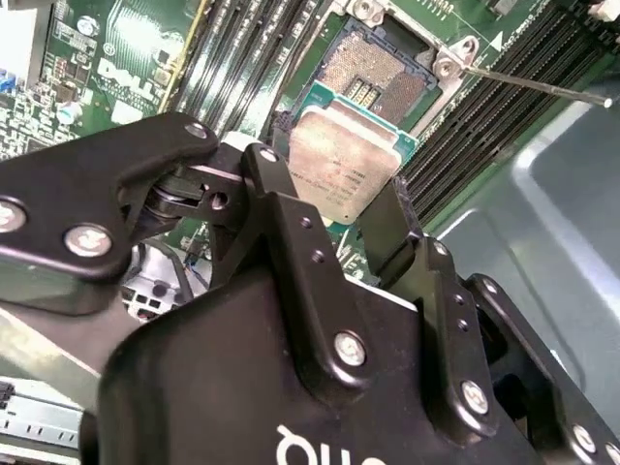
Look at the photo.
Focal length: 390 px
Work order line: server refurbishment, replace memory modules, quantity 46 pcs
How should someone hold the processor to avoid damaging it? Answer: By its edges, without touching the contacts
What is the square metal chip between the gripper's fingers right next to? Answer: It is right next to the open socket on the green circuit board.
How far away does the point at column 158, row 296 sit from the point where this was shot? Answer: 29.4 centimeters.
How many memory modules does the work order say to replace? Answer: 46 pcs
So which is further, the point at column 273, row 86 or the point at column 528, row 81? Answer: The point at column 273, row 86.
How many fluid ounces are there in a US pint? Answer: 16 fluid ounces
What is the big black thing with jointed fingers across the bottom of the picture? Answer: A robotic gripper
Let me know whether the cpu at column 341, row 160 is farther from the camera than 20 centimeters. True or false? Answer: False.
If I'm looking through this camera, how far away is the open socket at column 376, row 70? Answer: 17.8 centimeters.
